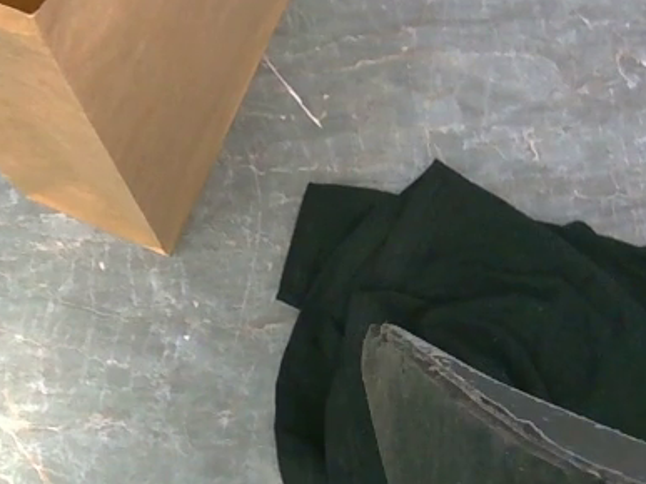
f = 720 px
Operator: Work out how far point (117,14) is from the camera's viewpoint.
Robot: Approximately 26 cm.
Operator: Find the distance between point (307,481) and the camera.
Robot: About 43 cm from the camera.
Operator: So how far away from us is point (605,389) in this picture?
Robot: The camera is 43 cm from point (605,389).
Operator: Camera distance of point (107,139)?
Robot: I'd estimate 30 cm.
